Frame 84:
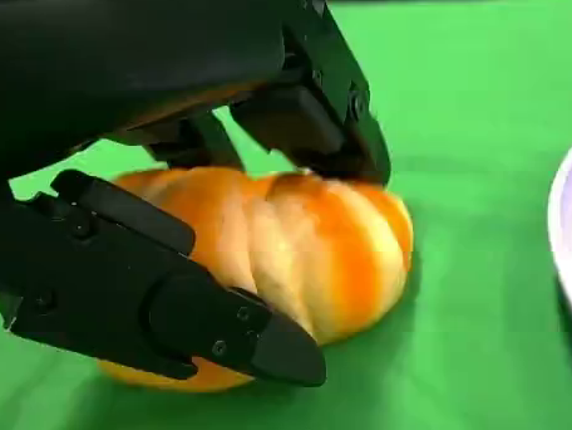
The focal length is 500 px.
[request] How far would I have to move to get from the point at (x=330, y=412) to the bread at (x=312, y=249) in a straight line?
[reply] around 4.2 centimeters
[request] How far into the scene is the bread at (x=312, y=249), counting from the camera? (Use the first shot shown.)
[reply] around 13.0 centimeters
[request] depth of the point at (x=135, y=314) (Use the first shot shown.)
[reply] around 9.1 centimeters
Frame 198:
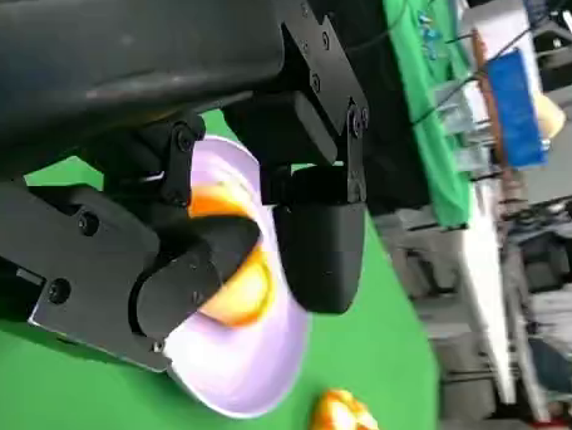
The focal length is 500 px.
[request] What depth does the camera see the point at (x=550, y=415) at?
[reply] around 243.2 centimeters
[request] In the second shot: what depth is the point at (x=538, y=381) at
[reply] around 244.5 centimeters
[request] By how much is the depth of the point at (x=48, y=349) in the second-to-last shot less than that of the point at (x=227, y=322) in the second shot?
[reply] 17.1 centimeters
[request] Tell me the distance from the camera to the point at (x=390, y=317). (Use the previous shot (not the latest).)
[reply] around 14.9 centimeters
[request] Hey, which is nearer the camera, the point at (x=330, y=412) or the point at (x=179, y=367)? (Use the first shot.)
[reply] the point at (x=179, y=367)
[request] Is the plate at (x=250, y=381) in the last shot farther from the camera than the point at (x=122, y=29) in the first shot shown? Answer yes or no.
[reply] yes
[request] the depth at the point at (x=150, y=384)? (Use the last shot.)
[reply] around 28.7 centimeters
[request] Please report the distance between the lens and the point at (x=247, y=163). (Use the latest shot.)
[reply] around 39.7 centimeters
